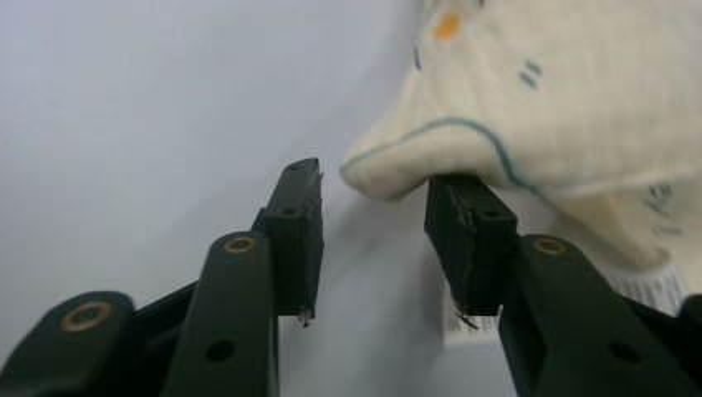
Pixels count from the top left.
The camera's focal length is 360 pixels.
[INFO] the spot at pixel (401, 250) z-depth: 13.0 centimetres
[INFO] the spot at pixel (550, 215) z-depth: 13.1 centimetres
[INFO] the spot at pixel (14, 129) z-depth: 13.6 centimetres
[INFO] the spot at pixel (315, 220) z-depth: 9.5 centimetres
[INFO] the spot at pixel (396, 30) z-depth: 15.2 centimetres
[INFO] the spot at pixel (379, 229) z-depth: 13.2 centimetres
